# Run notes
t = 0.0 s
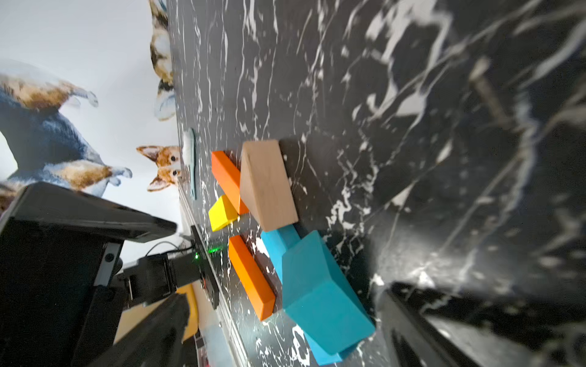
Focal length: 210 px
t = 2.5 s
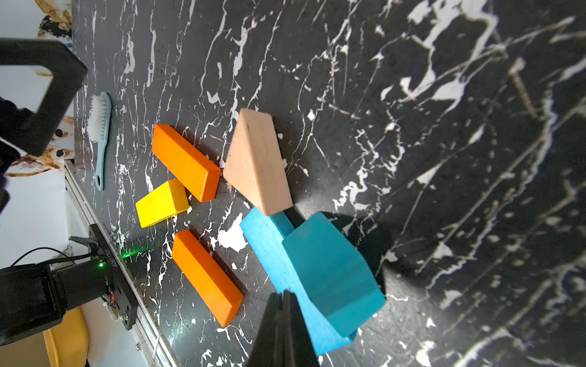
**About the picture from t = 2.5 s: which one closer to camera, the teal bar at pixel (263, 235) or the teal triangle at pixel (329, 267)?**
The teal triangle.

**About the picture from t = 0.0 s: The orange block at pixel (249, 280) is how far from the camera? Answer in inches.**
8.2 inches, roughly.

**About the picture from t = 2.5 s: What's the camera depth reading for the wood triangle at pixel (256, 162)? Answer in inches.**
Roughly 4.5 inches.

